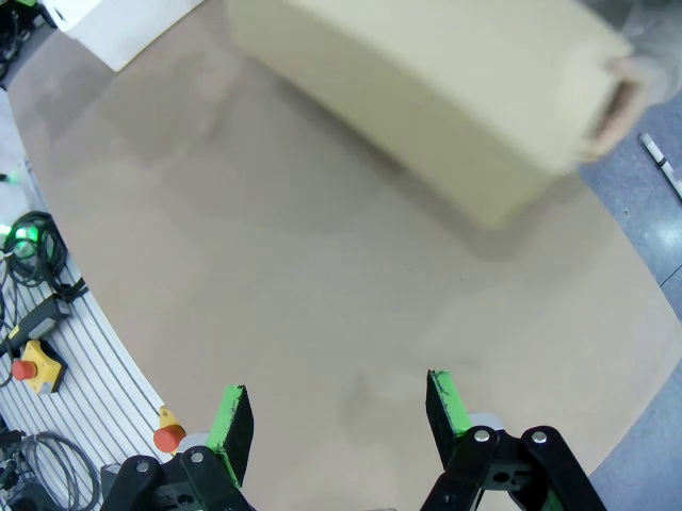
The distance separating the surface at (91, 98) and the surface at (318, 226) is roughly 17.8 inches.
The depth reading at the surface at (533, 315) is 16.5 inches.
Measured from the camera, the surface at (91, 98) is 19.9 inches away.
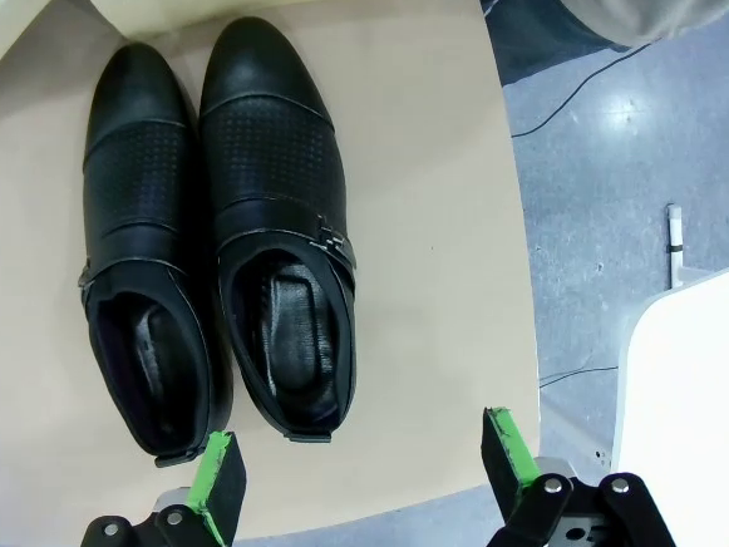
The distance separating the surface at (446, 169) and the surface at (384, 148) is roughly 1.9 inches.
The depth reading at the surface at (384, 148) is 12.6 inches.
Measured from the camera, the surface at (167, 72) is 10.2 inches away.
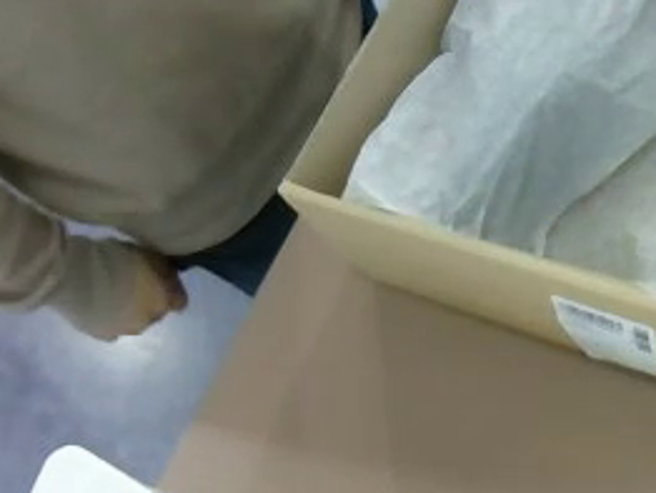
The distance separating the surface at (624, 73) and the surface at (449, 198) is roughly 4.3 inches.
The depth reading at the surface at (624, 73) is 17.0 inches.
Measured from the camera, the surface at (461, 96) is 18.2 inches away.
